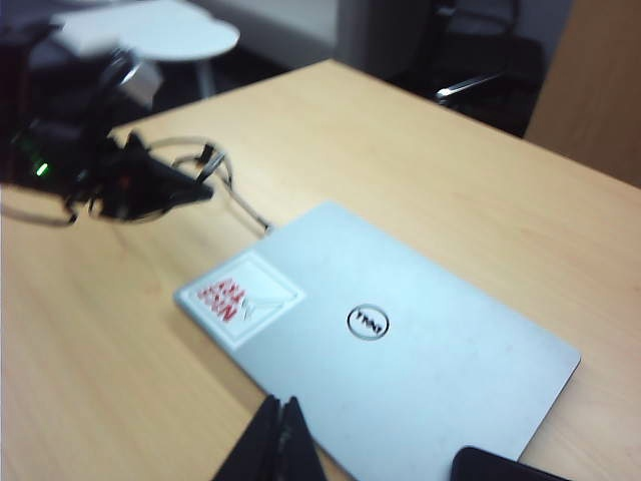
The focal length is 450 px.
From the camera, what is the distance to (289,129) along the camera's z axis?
75.7 cm

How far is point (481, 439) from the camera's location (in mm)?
354

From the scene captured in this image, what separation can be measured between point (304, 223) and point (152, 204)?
0.18 meters

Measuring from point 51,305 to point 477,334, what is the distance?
1.379ft

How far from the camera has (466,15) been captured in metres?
1.86

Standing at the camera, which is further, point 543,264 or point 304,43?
point 304,43

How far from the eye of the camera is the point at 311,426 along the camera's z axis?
1.174 feet

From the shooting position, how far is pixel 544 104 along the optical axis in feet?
6.22

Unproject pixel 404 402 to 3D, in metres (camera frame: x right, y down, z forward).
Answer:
(0.064, 0.134, 0.374)

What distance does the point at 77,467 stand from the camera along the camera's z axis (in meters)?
0.35

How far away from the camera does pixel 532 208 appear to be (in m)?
0.62

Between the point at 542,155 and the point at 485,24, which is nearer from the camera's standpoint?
the point at 542,155

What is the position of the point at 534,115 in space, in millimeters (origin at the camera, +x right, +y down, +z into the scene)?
(885, -525, 1948)

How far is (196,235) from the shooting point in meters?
0.55

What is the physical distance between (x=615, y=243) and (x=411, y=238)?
257mm

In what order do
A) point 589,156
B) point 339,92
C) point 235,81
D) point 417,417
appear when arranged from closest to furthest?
point 417,417, point 339,92, point 589,156, point 235,81

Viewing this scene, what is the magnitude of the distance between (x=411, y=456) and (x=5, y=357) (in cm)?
36.7
